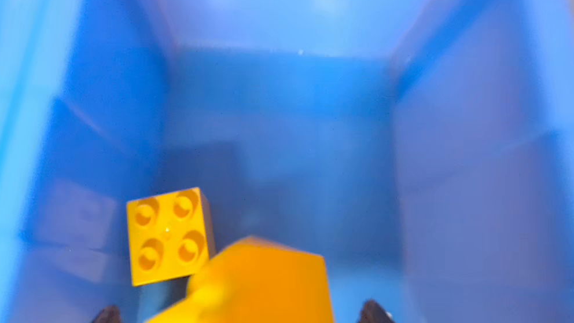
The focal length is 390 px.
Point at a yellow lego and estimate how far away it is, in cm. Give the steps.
Location: (169, 219)
Opposite edges: (130, 244), (211, 228)
Size in pixels = √((211 - 130)² + (244 - 228)²) = 83 px
Real size ≈ 3.4 cm
Depth = focal length × real size / size in pixels = 390 × 3.4 / 83 = 16.0 cm
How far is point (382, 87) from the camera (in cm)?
21.9
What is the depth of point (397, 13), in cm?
19.1
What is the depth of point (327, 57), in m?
0.226
